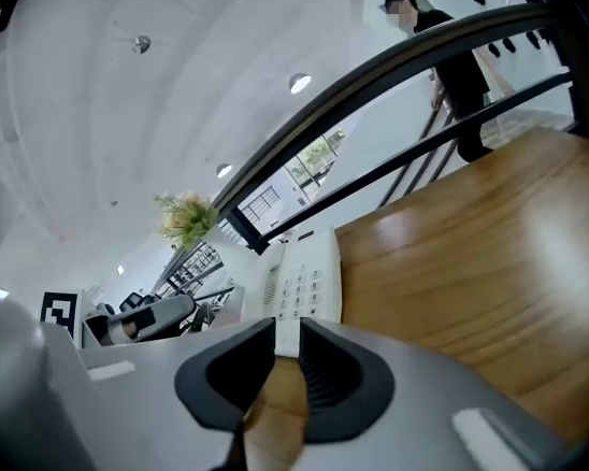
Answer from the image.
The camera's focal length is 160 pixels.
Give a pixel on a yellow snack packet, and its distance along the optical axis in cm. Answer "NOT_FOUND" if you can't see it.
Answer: NOT_FOUND
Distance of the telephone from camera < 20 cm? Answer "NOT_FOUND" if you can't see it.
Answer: No
